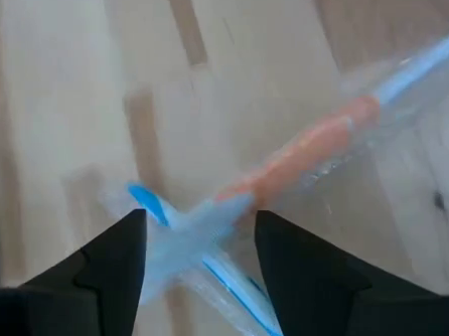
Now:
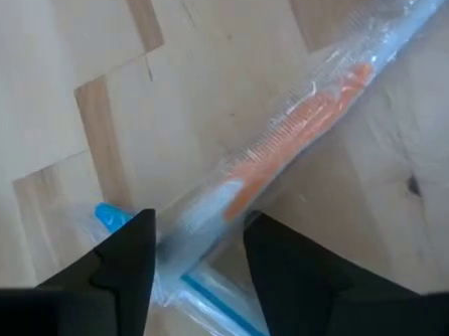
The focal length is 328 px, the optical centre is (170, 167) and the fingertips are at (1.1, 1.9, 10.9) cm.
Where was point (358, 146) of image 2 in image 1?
[387, 165]
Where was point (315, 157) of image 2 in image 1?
[345, 171]
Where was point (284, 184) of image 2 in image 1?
[312, 193]
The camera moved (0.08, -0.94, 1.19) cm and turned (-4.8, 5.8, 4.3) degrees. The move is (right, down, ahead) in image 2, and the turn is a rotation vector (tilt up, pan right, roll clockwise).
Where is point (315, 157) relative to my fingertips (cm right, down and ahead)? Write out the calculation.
In image 1: (345, 171)
Lens distortion: small
With the camera's turn undone = (345, 171) rotated by (4.8, -5.8, -4.3) degrees = (304, 133)
Disparity in y = 133 − 157 = -24 px
Pixels from centre = 133 − 167 = -34 px
Depth = (focal length × move down − pixels from centre × move ahead) ÷ disparity = (328 × (-0.94) − (-34) × 1.19) ÷ (-24) = (-308.32 − (-40.46)) ÷ (-24) = -267.86 ÷ (-24) = 11.2 cm
Right of the camera = (x − centre x) × depth ÷ focal length = (315 − 170) × 11.2 ÷ 328 = 5.0 cm
Down from the camera = (y − centre y) × depth ÷ focal length = (157 − 167) × 11.2 ÷ 328 = -0.3 cm
Offset = (right, down, depth) − fingertips = (5.0, -0.3, 11.2) − (1.1, 1.9, 10.9) = (3.9, -2.2, 0.3) cm
Between the fingers? no
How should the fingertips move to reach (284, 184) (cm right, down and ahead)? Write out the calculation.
In image 1: (312, 193)
Lens distortion: small
With the camera's turn undone = (312, 193) rotated by (4.8, -5.8, -4.3) degrees = (274, 156)
Disparity in y = 156 − 184 = -28 px
Pixels from centre = 156 − 167 = -11 px
Depth = (focal length × move down − pixels from centre × move ahead) ÷ disparity = (328 × (-0.94) − (-11) × 1.19) ÷ (-28) = (-308.32 − (-13.09)) ÷ (-28) = -295.23 ÷ (-28) = 10.5 cm
Right of the camera = (x − centre x) × depth ÷ focal length = (284 − 170) × 10.5 ÷ 328 = 3.6 cm
Down from the camera = (y − centre y) × depth ÷ focal length = (184 − 167) × 10.5 ÷ 328 = 0.5 cm
Offset = (right, down, depth) − fingertips = (3.6, 0.5, 10.5) − (1.1, 1.9, 10.9) = (2.5, -1.4, -0.4) cm
Between the fingers? maybe
